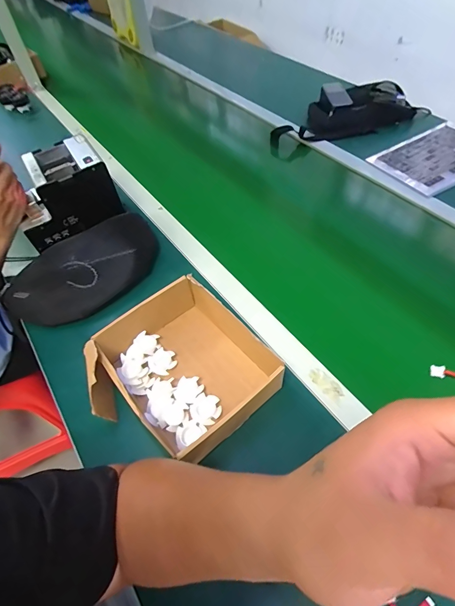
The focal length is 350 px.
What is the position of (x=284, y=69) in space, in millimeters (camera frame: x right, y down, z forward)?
(252, -1031, 1526)

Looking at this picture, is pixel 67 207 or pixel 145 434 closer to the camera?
pixel 145 434

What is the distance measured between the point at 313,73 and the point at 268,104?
22.3 cm

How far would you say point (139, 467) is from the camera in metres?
0.34

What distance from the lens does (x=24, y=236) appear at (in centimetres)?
62.1

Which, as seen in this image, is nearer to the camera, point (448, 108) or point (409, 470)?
point (409, 470)

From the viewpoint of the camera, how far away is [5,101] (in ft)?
3.34

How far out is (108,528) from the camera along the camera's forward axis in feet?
0.98

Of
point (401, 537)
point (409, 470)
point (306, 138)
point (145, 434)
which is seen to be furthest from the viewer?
point (306, 138)

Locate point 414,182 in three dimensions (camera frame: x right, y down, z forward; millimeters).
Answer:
(395, -254, 729)

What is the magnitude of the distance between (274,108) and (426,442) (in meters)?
1.69

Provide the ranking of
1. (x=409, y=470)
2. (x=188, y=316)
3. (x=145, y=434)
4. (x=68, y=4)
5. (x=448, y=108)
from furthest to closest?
(x=448, y=108), (x=68, y=4), (x=188, y=316), (x=145, y=434), (x=409, y=470)

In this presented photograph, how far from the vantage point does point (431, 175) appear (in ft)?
2.44

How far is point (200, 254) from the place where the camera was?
845mm

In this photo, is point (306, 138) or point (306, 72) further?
point (306, 72)

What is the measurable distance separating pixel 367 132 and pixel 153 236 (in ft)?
2.03

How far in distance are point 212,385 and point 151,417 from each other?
95mm

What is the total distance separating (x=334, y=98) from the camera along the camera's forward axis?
877 millimetres

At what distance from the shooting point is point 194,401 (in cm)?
47.2

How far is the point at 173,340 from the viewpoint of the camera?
548 millimetres

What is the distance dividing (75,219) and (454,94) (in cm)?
207.7

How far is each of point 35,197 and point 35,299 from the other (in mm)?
203

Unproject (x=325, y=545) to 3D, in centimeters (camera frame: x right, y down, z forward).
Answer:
(3.5, 8.7, 12.3)
